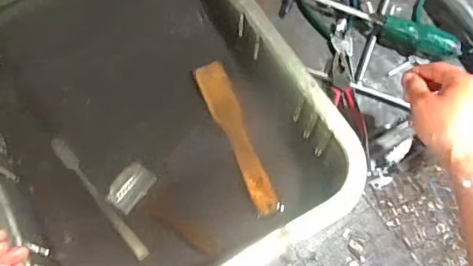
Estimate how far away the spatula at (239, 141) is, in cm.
56.7
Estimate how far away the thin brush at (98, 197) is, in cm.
54.3
